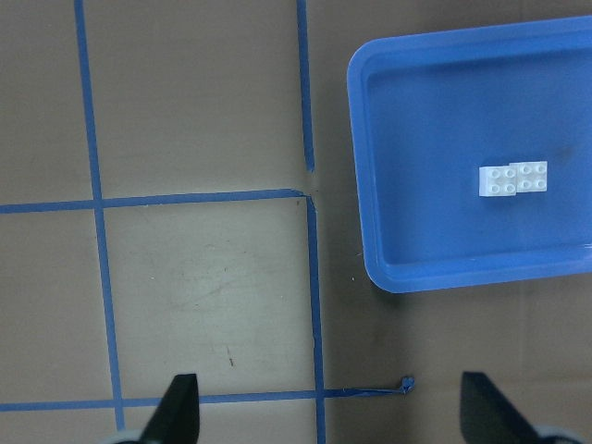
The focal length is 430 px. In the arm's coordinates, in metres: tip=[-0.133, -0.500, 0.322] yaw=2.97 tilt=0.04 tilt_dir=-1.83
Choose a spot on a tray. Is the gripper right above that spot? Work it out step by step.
Tray: at (449, 104)
Going straight down, the gripper lands at: (310, 253)
Gap right in the picture ≈ 0.154 m
Gap up in the picture ≈ 0.165 m
Picture right, in the arm's axes = (cos(yaw), sin(yaw)) = (cos(2.97), sin(2.97)) = (-0.985, 0.171)
Picture up, in the arm's axes = (-sin(yaw), cos(yaw)) = (-0.171, -0.985)
Move = gap right * picture right + gap up * picture up = 0.154 * (-0.985, 0.171) + 0.165 * (-0.171, -0.985) = (-0.180, -0.136) m
Goal = tip + move = (-0.133, -0.500) + (-0.180, -0.136) = (-0.313, -0.636) m
Length of the move = sqrt((-0.180)^2 + (-0.136)^2) = 0.226 m
Lined up (within 0.02 m)? 0.226 >= 0.02, so no
